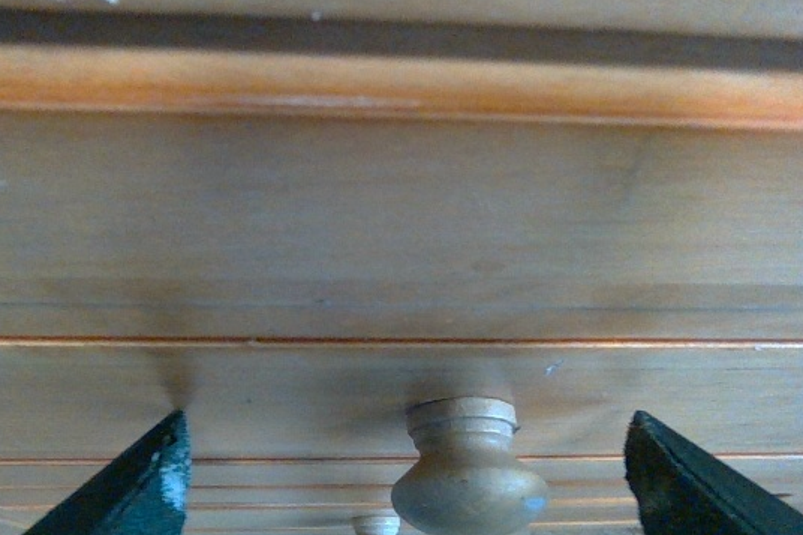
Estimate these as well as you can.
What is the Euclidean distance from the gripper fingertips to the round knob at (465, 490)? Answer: 16 millimeters.
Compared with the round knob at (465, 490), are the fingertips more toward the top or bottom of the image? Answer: Top.
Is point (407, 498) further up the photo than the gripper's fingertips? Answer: No.
